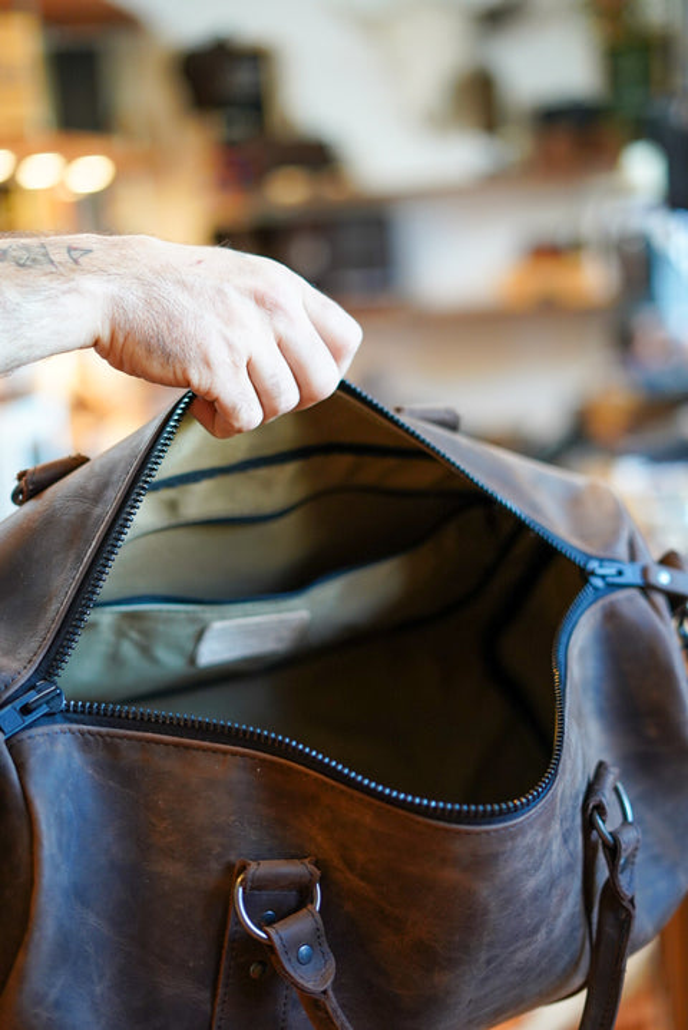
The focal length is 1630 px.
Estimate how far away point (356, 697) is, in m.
0.947
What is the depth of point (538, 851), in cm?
75.0
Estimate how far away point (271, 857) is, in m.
0.718
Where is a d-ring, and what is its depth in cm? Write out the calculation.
Location: (248, 918)
Opposite edges: (237, 911), (320, 901)
Size in pixels = √((320 − 237)² + (911 − 901)²) = 84 px
Actual size ≈ 3.6 cm
Distance from the camera = focal length × actual size / size in pixels = 1630 × 3.6 / 84 = 69.9 cm
